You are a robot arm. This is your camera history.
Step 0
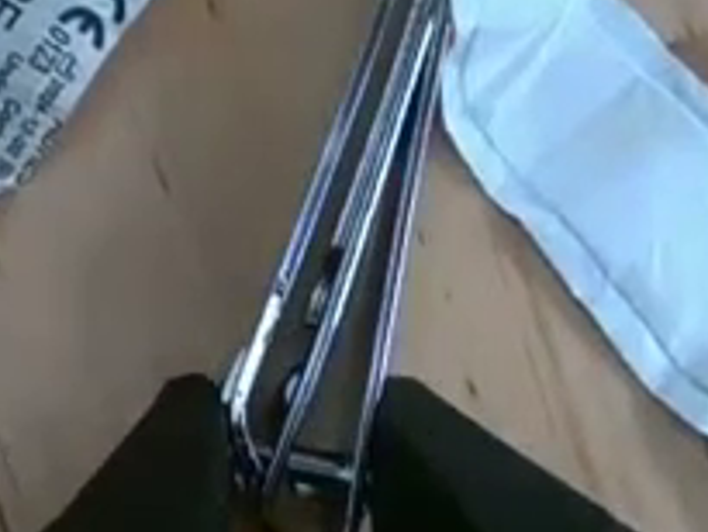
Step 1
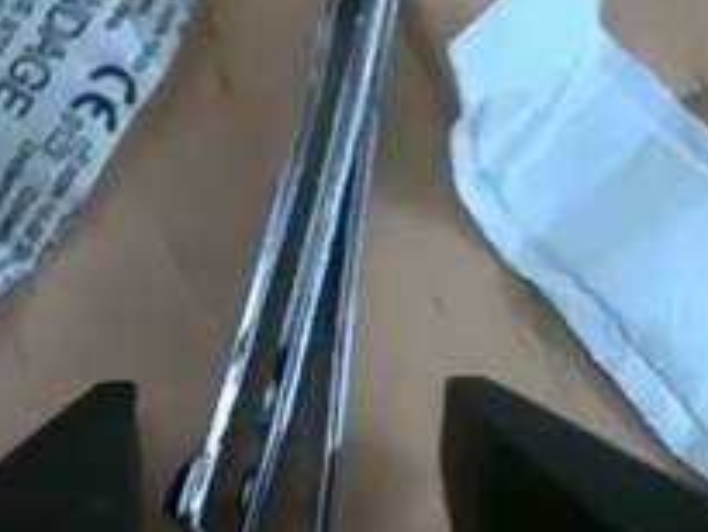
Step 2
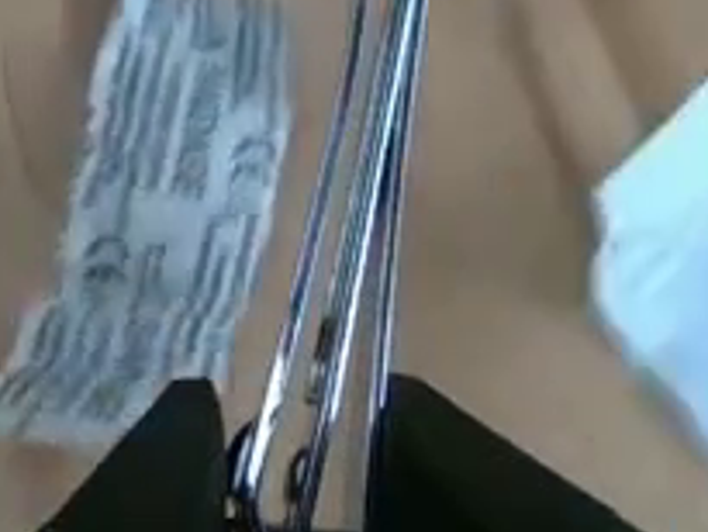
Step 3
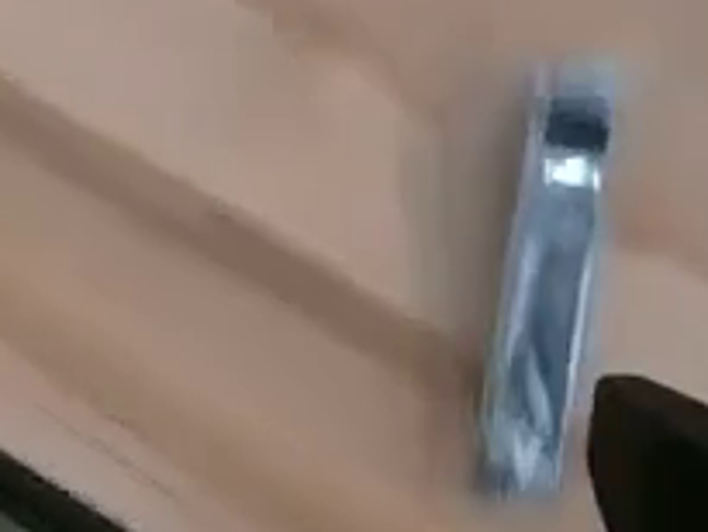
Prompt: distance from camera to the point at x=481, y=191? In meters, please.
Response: 0.187

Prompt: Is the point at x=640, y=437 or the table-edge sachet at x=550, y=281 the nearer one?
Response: point at x=640, y=437

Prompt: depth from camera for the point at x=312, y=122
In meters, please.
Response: 0.190

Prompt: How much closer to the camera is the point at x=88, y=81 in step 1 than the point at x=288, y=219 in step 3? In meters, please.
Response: 0.085

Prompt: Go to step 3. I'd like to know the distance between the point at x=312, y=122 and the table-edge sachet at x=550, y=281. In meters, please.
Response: 0.047

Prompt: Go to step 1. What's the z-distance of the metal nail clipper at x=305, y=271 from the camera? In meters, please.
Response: 0.120

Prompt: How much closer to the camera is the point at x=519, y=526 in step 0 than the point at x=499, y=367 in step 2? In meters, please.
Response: 0.073

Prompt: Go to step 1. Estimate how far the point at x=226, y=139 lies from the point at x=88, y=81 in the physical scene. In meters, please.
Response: 0.017

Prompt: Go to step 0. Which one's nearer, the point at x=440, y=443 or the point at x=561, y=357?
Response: point at x=440, y=443

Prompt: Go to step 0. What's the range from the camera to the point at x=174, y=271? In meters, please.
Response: 0.115

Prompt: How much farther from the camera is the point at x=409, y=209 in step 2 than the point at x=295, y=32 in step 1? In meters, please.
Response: 0.027

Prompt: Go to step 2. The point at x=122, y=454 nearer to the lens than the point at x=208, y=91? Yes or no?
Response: yes

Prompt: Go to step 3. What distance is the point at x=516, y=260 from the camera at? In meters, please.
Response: 0.189

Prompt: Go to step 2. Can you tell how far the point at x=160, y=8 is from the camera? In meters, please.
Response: 0.163

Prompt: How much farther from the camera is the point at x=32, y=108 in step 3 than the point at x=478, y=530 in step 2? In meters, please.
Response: 0.129

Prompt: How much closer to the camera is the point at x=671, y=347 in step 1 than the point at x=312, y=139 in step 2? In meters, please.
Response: 0.037

